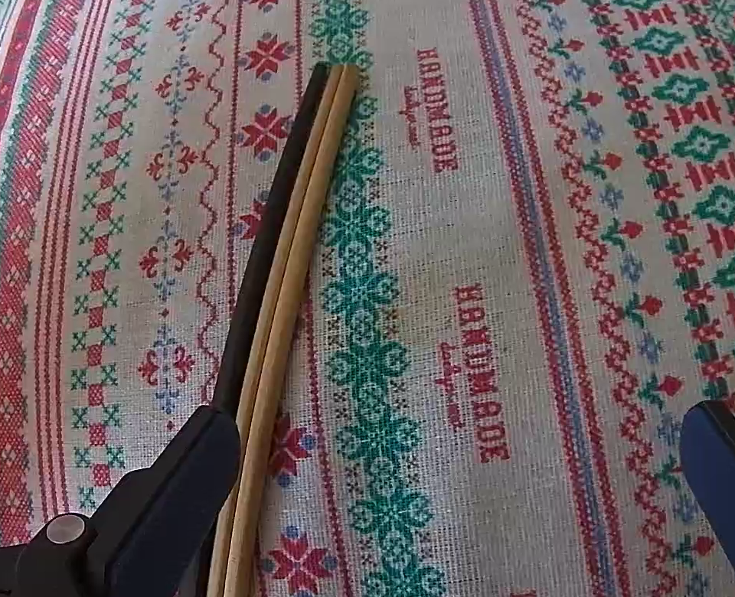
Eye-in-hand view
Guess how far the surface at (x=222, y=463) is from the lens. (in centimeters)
Its depth is about 10.5 cm.
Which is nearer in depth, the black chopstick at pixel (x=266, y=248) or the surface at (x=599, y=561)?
the surface at (x=599, y=561)
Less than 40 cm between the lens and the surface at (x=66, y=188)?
Yes.
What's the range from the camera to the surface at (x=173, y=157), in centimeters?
I'd say 16.0 cm.
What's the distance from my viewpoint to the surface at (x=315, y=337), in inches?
Somewhere near 5.3 in.
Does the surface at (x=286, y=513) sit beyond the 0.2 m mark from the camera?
No.
